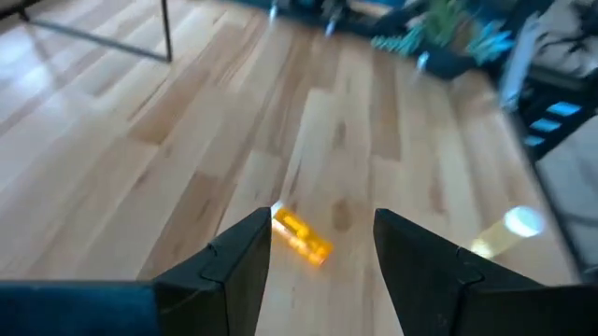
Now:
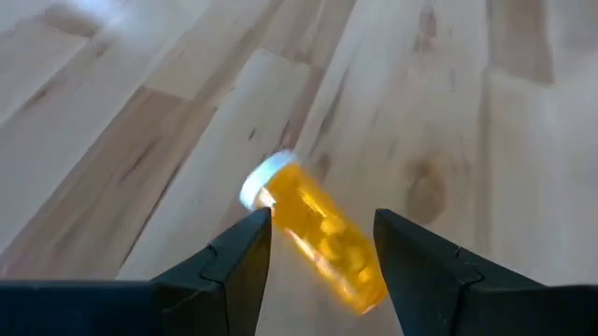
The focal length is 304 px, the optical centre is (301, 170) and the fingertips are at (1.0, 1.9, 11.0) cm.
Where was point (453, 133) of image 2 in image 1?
[354, 189]
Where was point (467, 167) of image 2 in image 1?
[362, 204]
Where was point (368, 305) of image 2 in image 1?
[321, 260]
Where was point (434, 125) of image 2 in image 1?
[345, 185]
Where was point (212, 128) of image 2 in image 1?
[237, 193]
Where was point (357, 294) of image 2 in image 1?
[318, 258]
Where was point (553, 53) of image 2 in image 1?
[403, 145]
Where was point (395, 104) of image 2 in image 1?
[326, 176]
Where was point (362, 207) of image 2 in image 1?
[313, 226]
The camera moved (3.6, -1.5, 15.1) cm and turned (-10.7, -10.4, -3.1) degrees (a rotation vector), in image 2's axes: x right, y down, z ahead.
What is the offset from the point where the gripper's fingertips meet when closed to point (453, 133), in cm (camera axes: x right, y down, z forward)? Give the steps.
In image 1: (354, 189)
Lens distortion: small
With the camera's turn undone = (354, 189) rotated by (10.7, 10.4, 3.1) degrees = (414, 136)
Disparity in x = 414 - 453 = -39 px
Pixels from centre = 414 - 301 = 113 px
Depth = (focal length × move right - pixels from centre × move ahead) / disparity = (304 × 3.6 - 113 × 15.1) / (-39) = (1094.4 - 1706.3) / (-39) = -611.9 / (-39) = 15.7 cm
Right of the camera ≈ 8.0 cm
Down from the camera ≈ -1.9 cm
Offset = (right, down, depth) - fingertips = (8.0, -1.9, 15.7) - (1.0, 1.9, 11.0) = (7.0, -3.8, 4.7) cm
Is that point where the fingertips would close? no
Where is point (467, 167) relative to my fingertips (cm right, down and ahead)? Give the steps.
In image 1: (362, 204)
Lens distortion: small
With the camera's turn undone = (362, 204) rotated by (10.7, 10.4, 3.1) degrees = (421, 152)
Disparity in x = 421 - 467 = -46 px
Pixels from centre = 421 - 301 = 120 px
Depth = (focal length × move right - pixels from centre × move ahead) / disparity = (304 × 3.6 - 120 × 15.1) / (-46) = (1094.4 - 1812) / (-46) = -717.6 / (-46) = 15.6 cm
Right of the camera = (x - centre x) × depth / focal length = (467 - 301) × 15.6 / 304 = 8.5 cm
Down from the camera = (y - centre y) × depth / focal length = (167 - 170) × 15.6 / 304 = -0.2 cm
Offset = (right, down, depth) - fingertips = (8.5, -0.2, 15.6) - (1.0, 1.9, 11.0) = (7.5, -2.1, 4.6) cm
Is that point where the fingertips would close? no
